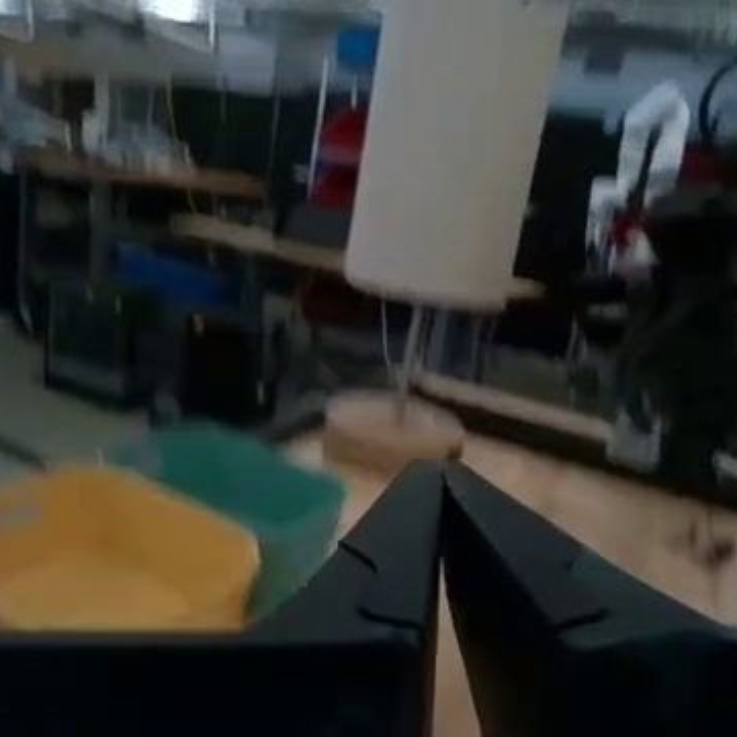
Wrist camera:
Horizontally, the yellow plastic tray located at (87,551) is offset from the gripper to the left.
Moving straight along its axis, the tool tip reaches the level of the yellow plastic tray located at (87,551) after 25.5 centimeters.
